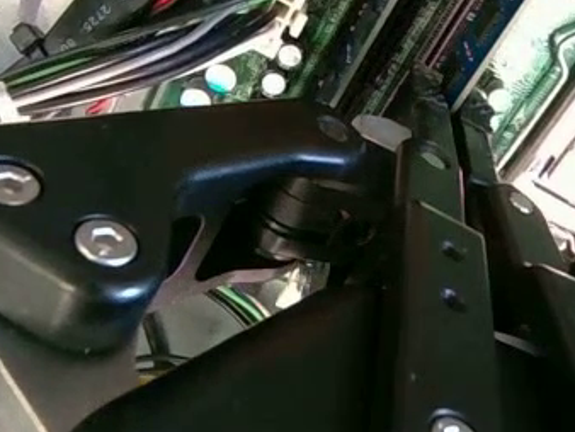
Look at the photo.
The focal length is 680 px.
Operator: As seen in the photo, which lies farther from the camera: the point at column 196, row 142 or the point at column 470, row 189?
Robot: The point at column 470, row 189
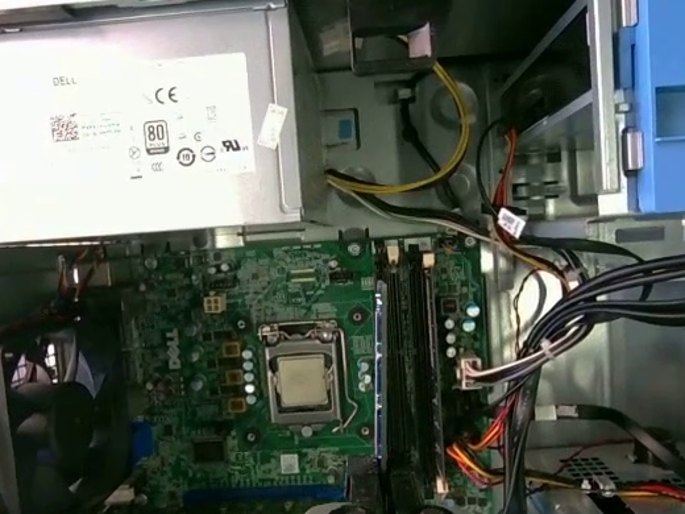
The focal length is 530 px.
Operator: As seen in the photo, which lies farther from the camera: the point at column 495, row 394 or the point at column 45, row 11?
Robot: The point at column 495, row 394
